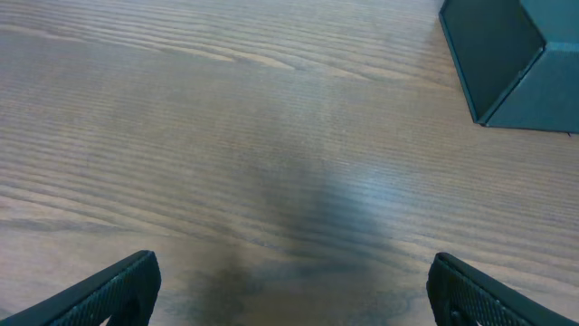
Question: If you want to line up with the dark blue mint box located at (511,36), is it a left or a right move?
A: left
B: right
Answer: B

Question: What's the approach distance from the fingertips to the dark blue mint box located at (511,36)?
A: 11.0 cm
B: 28.3 cm
C: 45.4 cm
D: 17.6 cm
Answer: D

